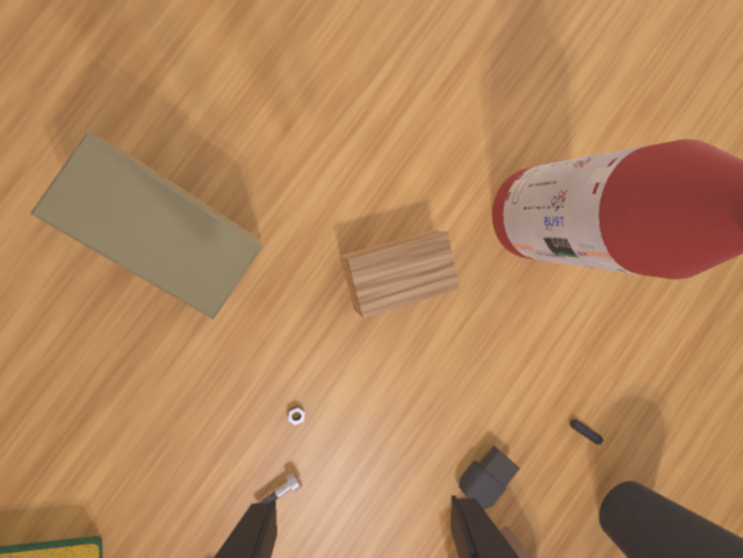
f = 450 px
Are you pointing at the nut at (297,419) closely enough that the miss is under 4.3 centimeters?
No.
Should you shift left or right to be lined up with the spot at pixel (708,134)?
Right.
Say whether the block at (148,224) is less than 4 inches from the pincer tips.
No.
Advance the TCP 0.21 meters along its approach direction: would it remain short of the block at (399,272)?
No.
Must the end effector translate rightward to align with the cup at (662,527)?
Yes.
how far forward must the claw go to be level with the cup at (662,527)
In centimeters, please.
Approximately 16.8 centimeters.
